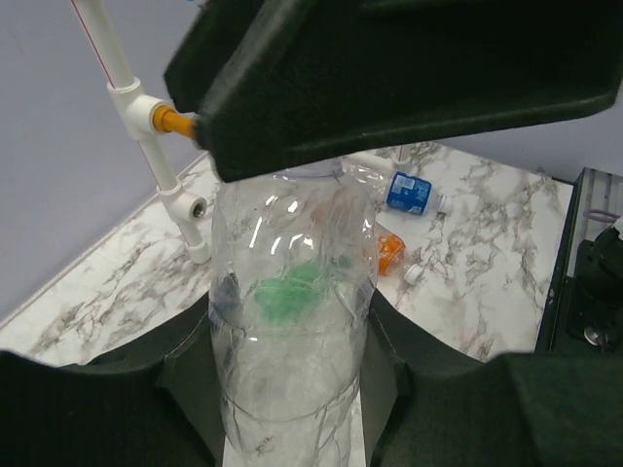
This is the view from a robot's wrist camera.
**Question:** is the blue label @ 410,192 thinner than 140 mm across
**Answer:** yep

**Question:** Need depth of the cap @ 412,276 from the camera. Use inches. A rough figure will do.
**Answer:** roughly 23 in

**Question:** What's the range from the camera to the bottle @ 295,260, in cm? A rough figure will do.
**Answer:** roughly 10 cm

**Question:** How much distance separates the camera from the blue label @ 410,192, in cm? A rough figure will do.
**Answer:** roughly 68 cm

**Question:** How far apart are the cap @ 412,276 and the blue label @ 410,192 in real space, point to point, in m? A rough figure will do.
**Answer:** roughly 0.17 m

